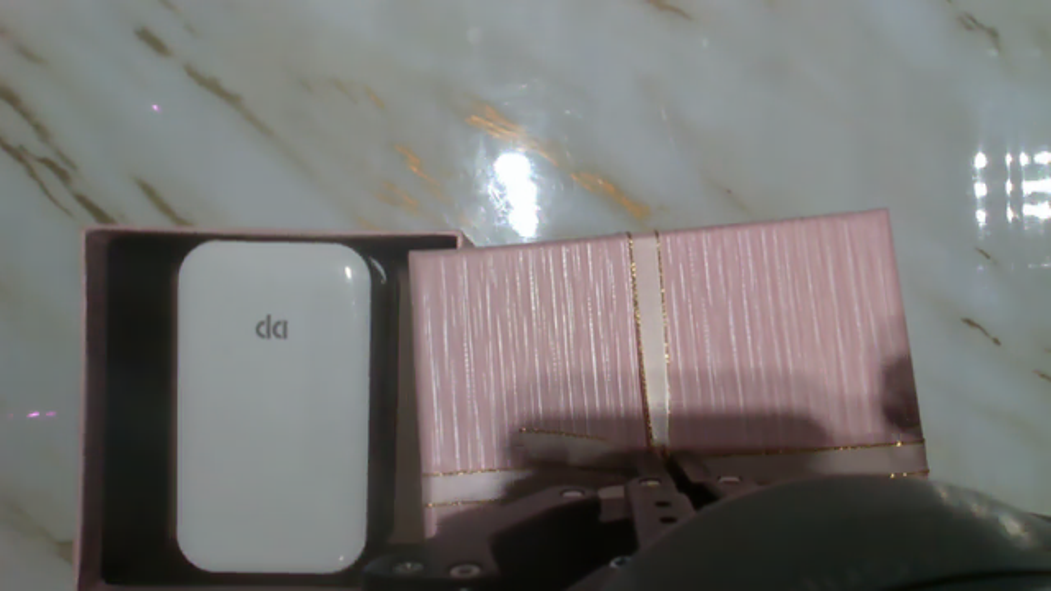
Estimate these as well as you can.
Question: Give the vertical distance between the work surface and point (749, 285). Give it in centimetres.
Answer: 18.7

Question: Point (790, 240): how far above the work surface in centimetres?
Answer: 18.7

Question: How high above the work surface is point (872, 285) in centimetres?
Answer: 18.9

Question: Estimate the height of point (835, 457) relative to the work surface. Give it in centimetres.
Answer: 19.2

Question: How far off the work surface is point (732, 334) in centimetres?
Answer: 18.7

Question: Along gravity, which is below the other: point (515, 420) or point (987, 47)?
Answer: point (987, 47)

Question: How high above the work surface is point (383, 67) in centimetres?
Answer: 0.0

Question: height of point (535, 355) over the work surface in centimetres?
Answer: 18.4

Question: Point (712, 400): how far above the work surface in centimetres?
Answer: 18.9

